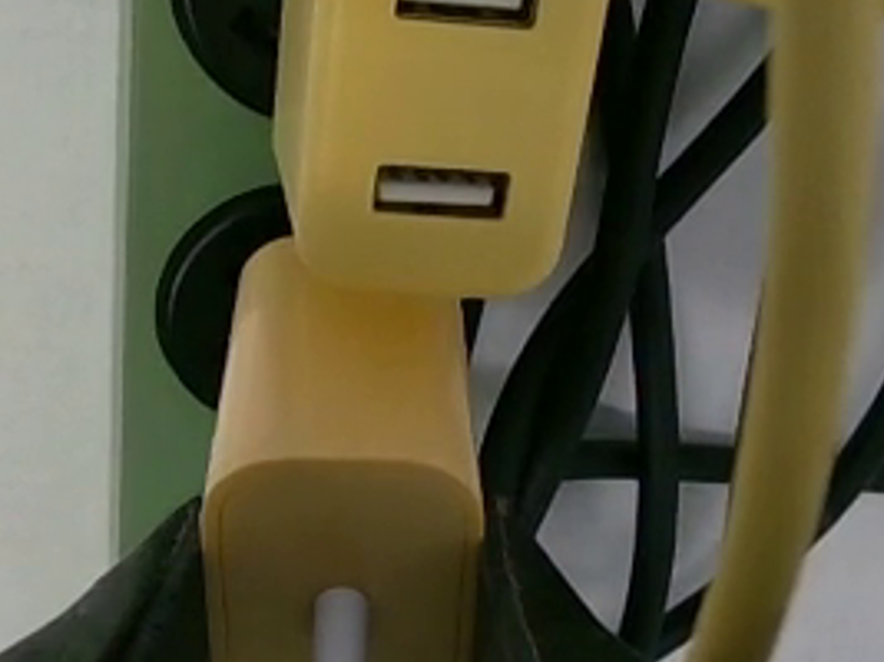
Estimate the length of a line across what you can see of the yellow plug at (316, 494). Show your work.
Actual size ~ 2.7 cm
Edges: (206, 494), (478, 494)
Apparent size = 478 - 206 = 272 px
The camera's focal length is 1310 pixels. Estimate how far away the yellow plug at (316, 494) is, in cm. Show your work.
Depth = focal length * actual size / apparent size = 1310 * 2.7 / 272 = 13.0 cm
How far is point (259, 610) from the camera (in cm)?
10.7
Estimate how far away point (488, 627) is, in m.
0.119
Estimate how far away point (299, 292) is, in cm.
14.3
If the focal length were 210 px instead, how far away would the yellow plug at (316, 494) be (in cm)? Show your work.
Depth = focal length * actual size / apparent size = 210 * 2.7 / 272 = 2.1 cm
